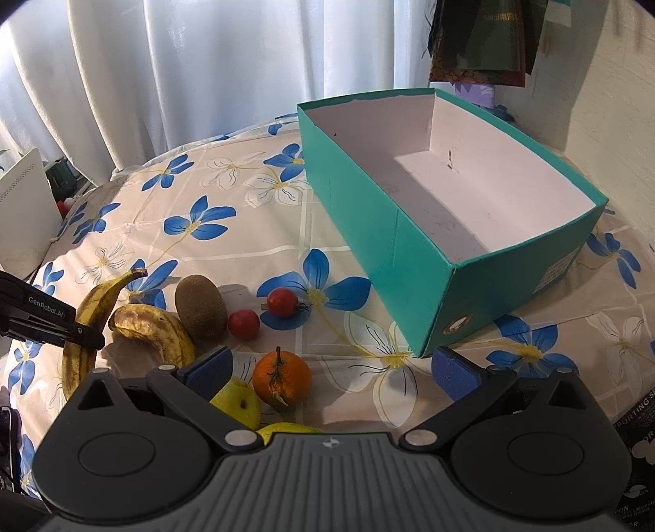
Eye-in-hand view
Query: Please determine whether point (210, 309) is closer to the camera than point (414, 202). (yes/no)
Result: Yes.
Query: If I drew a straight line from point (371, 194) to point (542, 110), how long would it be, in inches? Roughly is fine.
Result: 21 inches.
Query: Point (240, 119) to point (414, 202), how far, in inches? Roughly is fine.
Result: 18 inches.
